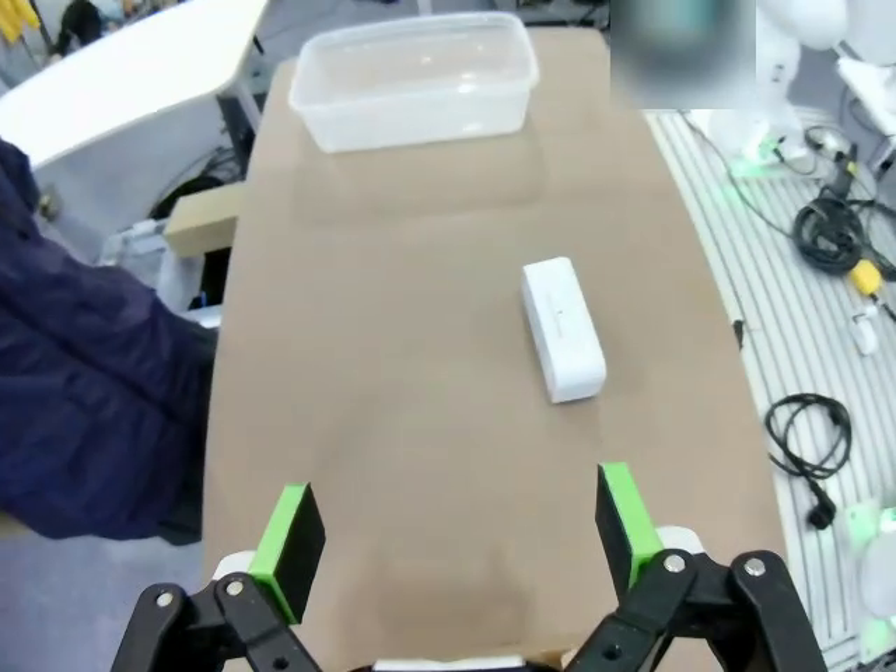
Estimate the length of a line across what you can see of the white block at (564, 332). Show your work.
True span ≈ 13.8 cm
Edge pixels: (544, 262), (583, 398)
Span in pixels = √((583 − 544)² + (398 − 262)²) = 141 px
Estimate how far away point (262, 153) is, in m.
0.69
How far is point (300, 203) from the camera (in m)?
0.64
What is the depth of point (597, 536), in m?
0.44
